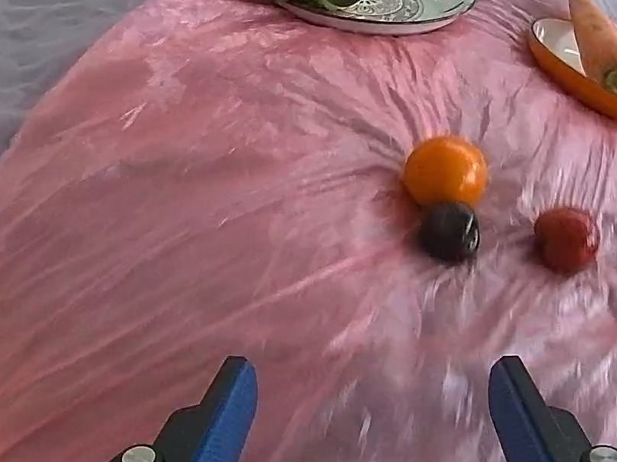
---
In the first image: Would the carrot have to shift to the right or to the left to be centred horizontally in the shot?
left
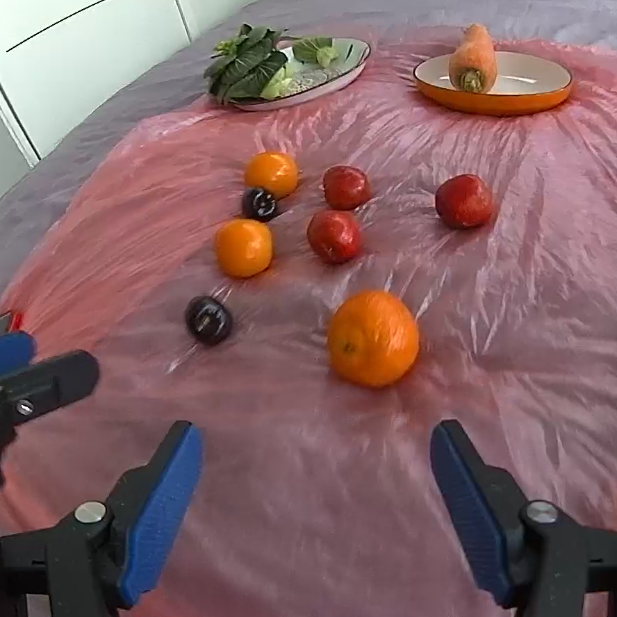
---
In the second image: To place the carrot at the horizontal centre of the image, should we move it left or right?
left
